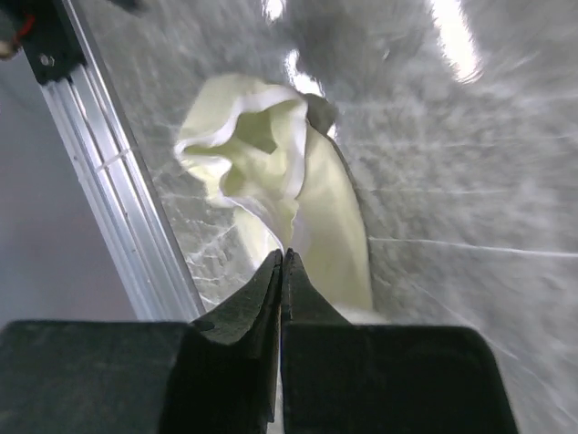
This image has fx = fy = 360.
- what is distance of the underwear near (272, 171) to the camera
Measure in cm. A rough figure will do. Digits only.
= 28
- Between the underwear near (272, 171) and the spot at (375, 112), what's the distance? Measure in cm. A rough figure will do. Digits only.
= 9
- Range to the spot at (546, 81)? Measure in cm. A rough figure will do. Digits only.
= 22
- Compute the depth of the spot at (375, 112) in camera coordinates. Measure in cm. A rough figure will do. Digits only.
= 27
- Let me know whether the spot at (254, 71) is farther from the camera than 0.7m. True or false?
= False.
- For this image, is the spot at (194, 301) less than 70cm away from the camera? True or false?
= True.
